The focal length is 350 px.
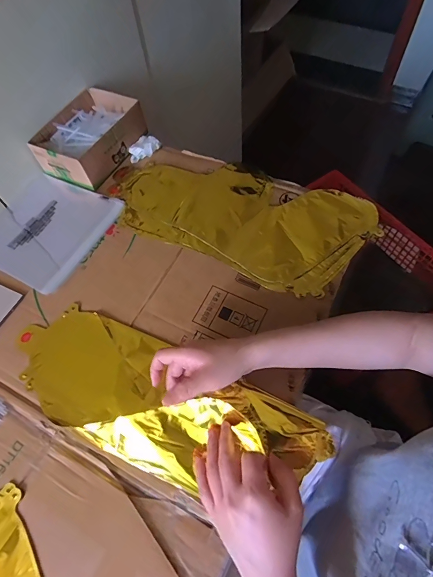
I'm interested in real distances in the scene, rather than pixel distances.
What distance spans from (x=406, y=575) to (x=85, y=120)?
794 mm

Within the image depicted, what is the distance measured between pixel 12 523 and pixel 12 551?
0.03 m

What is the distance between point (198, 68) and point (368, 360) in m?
1.17

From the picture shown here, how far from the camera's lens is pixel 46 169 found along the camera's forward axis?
65.6 cm

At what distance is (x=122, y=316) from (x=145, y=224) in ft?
0.57

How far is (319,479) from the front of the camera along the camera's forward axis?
1.707 ft

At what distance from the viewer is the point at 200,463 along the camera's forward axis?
0.37 metres

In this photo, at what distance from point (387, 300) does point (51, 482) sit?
75.8 cm

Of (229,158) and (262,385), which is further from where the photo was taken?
(229,158)

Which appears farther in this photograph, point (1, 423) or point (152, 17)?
point (152, 17)

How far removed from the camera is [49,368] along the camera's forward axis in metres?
0.47

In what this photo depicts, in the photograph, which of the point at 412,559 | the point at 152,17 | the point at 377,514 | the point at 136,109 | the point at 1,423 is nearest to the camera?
the point at 412,559

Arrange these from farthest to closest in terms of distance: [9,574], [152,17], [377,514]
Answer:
[152,17]
[9,574]
[377,514]

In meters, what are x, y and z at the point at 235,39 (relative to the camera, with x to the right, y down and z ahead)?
(0.063, -0.824, 1.141)

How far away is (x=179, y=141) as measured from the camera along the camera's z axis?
4.463 feet

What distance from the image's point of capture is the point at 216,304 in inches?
20.07

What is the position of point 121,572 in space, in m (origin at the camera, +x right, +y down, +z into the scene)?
(-0.100, 0.300, 0.364)

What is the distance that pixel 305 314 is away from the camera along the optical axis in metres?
0.50

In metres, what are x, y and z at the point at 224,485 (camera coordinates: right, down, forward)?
(0.007, 0.188, 0.329)

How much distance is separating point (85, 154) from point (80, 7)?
33.1cm

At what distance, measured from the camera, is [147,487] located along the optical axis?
404 mm

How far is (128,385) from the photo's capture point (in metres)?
0.45

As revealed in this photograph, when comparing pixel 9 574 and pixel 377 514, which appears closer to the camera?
pixel 377 514
